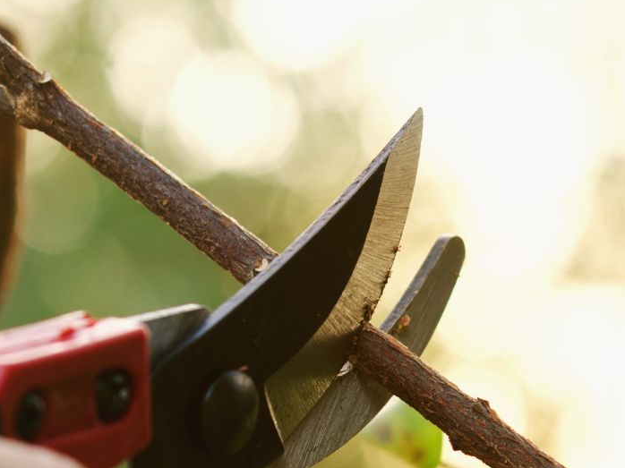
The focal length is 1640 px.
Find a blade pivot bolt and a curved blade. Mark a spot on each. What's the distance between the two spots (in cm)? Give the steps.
Blade pivot bolt: pixel (230, 412), depth ~ 28.7 cm
Curved blade: pixel (357, 293), depth ~ 30.1 cm
Gap across the image ~ 3.2 cm
Depth gap = 30.1 - 28.7 = 1.4 cm
Distance = sqrt(gap across the image**2 + depth gap**2) = sqrt(3.2**2 + 1.4**2) = 3.5 cm
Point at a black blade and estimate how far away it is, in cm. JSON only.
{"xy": [249, 353], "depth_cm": 29.1}
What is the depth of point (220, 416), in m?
0.286
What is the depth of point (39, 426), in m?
0.242
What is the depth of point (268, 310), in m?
0.291
